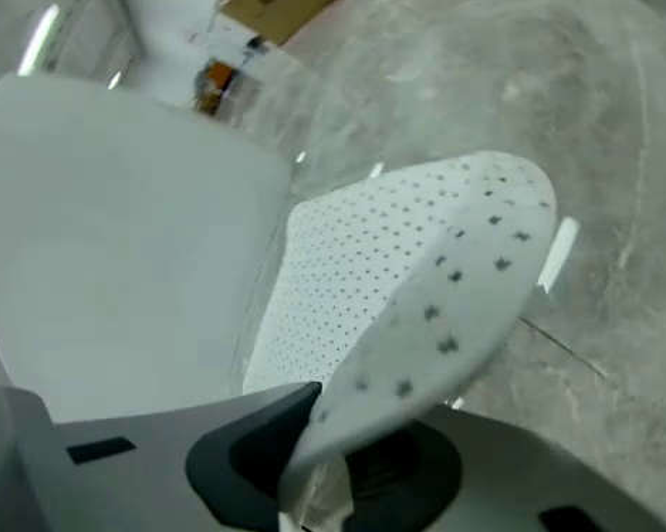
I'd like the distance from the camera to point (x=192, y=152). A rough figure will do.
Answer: Somewhere near 29 cm.
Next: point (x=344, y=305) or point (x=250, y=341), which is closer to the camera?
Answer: Point (x=344, y=305) is the nearer one.
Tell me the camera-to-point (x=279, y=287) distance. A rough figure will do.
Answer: Close to 36 cm.
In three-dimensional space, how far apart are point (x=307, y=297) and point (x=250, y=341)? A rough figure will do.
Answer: My estimate is 23 cm.
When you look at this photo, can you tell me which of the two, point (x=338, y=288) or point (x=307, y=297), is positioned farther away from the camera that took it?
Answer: Point (x=307, y=297) is further away.
